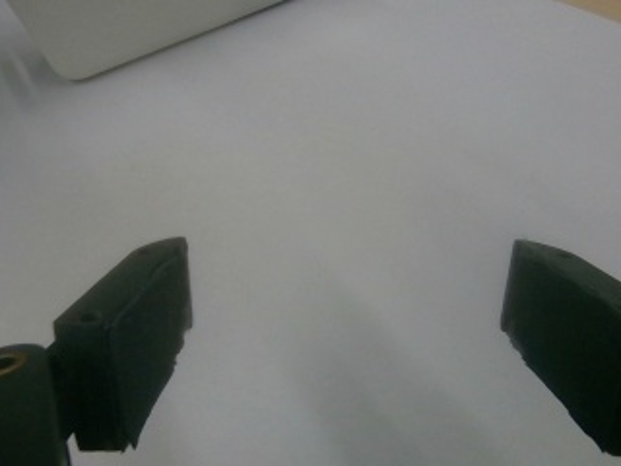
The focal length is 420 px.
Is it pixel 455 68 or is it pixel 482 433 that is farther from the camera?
pixel 455 68

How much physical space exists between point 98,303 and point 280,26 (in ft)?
1.130

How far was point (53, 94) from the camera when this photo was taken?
0.322m

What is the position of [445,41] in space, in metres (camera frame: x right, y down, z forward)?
(0.103, -0.147, 0.323)

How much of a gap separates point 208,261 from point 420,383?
117 millimetres

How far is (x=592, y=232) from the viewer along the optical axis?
207mm

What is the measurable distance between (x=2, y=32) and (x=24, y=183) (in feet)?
0.751

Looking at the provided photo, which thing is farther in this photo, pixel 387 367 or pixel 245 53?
pixel 245 53

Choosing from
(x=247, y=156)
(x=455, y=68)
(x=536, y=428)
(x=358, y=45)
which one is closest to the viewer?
(x=536, y=428)

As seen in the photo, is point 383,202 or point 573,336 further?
point 383,202

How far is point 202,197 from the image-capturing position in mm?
245

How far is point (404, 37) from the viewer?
33.1 centimetres

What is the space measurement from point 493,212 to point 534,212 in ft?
0.066

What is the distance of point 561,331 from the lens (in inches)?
3.11

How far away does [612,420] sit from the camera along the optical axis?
0.225 ft

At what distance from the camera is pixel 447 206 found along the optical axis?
22.5 centimetres

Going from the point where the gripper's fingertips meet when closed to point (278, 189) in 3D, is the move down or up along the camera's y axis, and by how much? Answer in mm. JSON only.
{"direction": "up", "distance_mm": 32}

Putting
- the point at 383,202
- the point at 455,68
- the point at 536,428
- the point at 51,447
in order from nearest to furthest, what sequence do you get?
the point at 51,447 → the point at 536,428 → the point at 383,202 → the point at 455,68

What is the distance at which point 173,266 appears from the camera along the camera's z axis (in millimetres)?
87

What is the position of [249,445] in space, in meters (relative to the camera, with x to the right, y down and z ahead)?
(-0.024, 0.082, 0.163)

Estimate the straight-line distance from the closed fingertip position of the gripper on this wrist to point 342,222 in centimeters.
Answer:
11.4

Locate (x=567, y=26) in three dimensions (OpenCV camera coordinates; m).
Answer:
(0.198, -0.159, 0.323)

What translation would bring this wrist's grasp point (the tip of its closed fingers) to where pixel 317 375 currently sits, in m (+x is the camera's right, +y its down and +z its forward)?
(-0.005, 0.053, 0.065)

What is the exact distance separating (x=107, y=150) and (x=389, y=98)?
19.1cm

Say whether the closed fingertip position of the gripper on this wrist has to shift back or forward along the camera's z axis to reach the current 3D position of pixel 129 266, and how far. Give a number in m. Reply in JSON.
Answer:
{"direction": "back", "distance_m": 0.030}

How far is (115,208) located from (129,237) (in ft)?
0.086

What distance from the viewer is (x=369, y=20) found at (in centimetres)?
35.2
